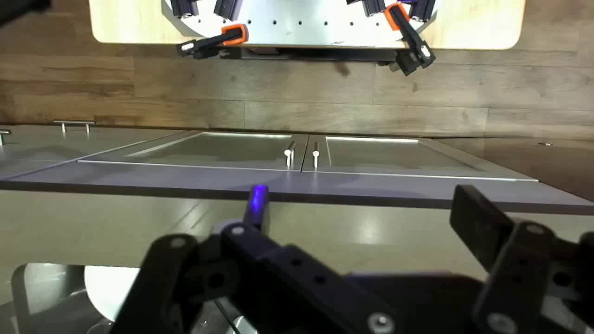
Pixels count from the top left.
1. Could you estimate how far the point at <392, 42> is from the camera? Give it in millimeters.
434
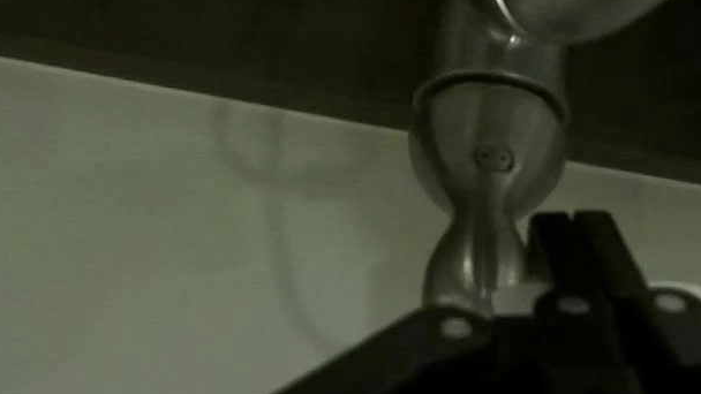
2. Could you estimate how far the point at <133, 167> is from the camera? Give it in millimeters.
365
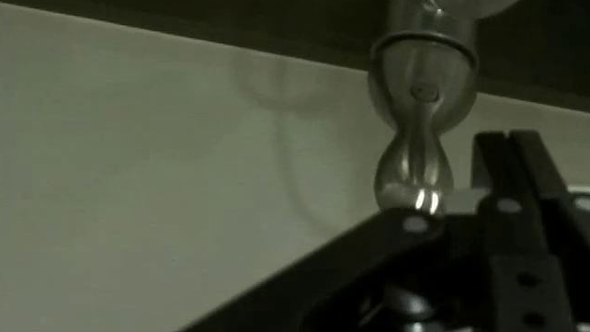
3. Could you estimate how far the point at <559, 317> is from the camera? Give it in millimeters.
87
